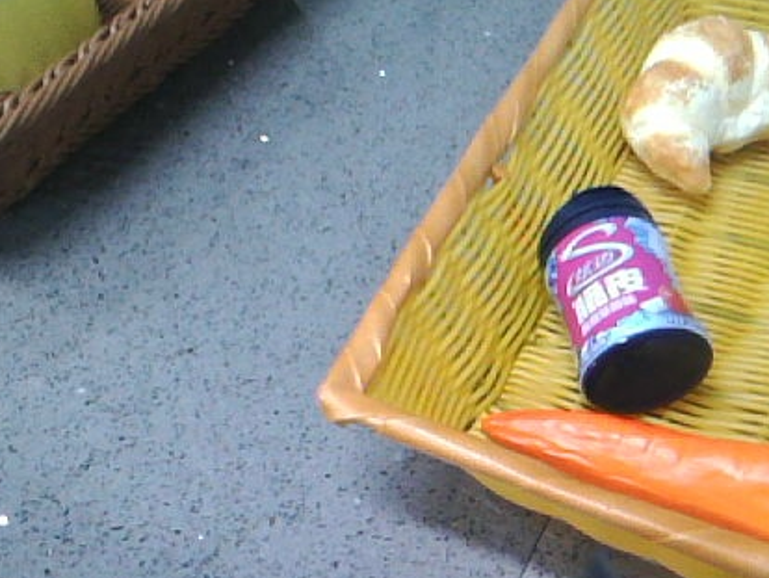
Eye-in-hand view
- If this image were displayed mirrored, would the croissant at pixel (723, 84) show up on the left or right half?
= left
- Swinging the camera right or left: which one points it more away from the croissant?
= left
